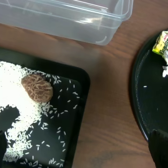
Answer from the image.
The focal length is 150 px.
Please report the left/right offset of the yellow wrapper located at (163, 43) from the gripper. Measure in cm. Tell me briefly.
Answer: 18.4 cm to the right or so.
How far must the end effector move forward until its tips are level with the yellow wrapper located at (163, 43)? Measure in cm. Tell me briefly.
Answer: 26.1 cm from the fingertips.
